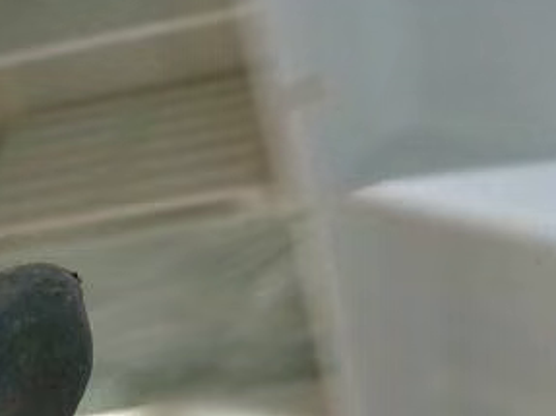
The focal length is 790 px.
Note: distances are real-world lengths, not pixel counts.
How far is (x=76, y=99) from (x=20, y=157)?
0.103 metres

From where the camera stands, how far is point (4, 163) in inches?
32.30

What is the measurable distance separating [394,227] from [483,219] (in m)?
0.050

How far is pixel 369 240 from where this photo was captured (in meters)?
0.428

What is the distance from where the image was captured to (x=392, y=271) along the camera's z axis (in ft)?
1.416

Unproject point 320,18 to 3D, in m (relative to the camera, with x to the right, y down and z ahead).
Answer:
(0.019, -0.087, 0.372)

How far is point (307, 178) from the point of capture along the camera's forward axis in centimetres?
41.8

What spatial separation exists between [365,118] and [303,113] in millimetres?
31

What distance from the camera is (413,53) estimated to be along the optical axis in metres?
0.378

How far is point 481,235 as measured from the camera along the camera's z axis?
38.6 centimetres

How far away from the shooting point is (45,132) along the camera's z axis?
0.857m

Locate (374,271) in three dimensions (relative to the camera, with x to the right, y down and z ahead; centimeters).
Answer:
(5.3, 3.6, 43.8)

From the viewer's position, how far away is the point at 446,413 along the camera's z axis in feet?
1.557

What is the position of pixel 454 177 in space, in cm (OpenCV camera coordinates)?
(8.9, -1.5, 40.5)

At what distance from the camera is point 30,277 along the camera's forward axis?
89 mm

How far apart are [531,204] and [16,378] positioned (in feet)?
1.106
